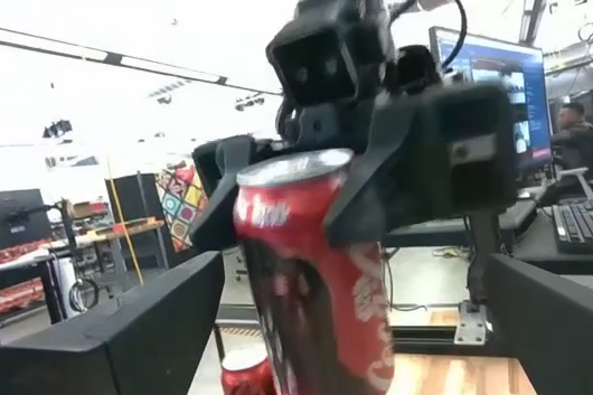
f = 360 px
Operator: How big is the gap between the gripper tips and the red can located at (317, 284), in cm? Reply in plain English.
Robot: Straight-line range from the fingertips to the red can located at (317, 284): 4.3 cm.
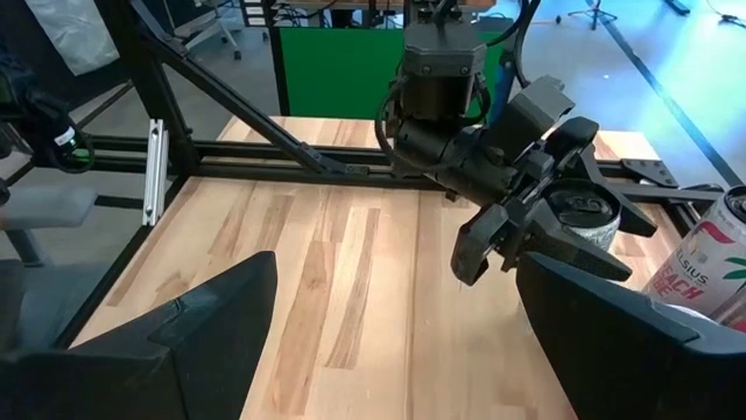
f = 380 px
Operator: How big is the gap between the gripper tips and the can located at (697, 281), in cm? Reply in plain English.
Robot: Straight-line range from the fingertips to the can located at (697, 281): 30.5 cm.
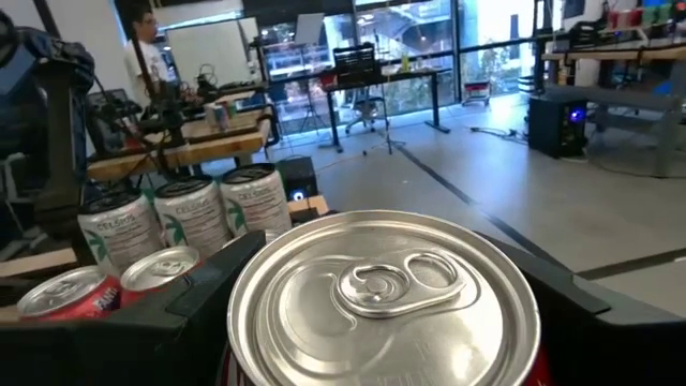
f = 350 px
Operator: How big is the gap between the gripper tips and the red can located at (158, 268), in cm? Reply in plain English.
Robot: Straight-line range from the fingertips to the red can located at (158, 268): 22.0 cm.
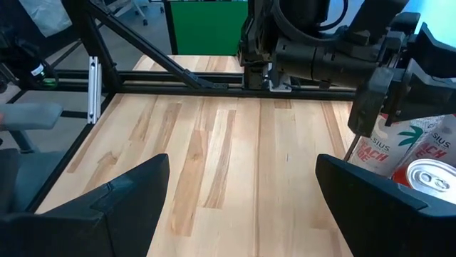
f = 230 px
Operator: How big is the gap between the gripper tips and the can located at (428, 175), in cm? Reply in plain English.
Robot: Straight-line range from the fingertips to the can located at (428, 175): 21.4 cm.
